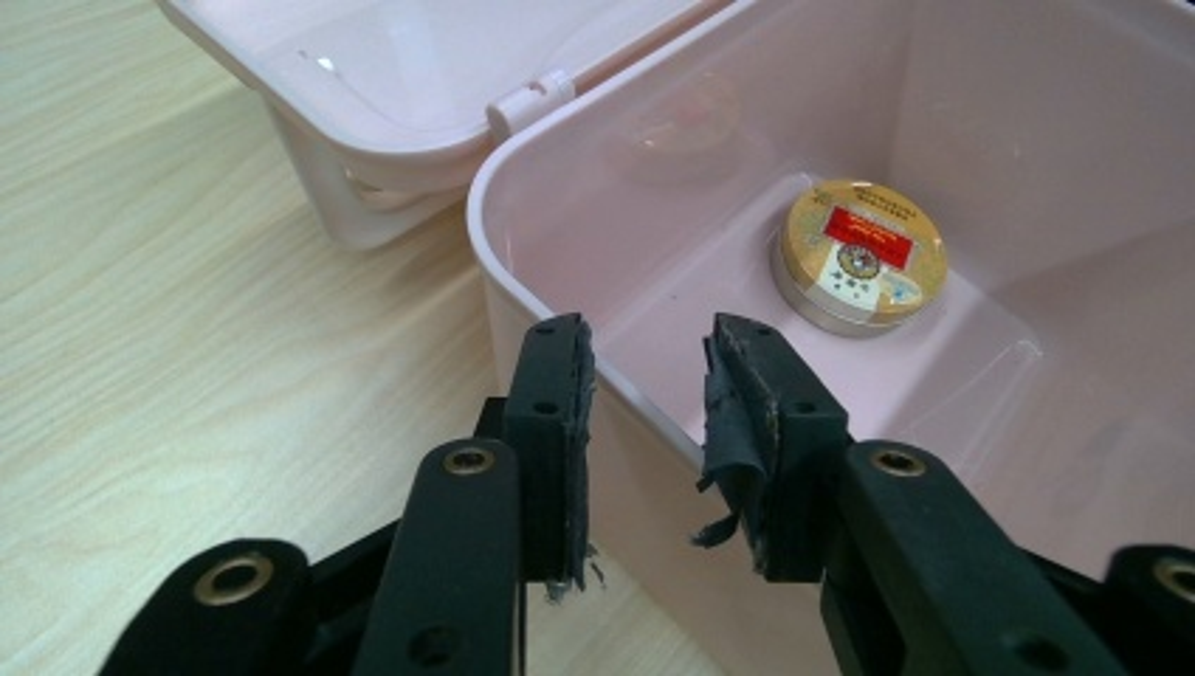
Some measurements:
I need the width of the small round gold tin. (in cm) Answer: 6.8
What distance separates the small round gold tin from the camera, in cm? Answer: 25.6
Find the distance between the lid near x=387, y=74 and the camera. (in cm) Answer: 18.2
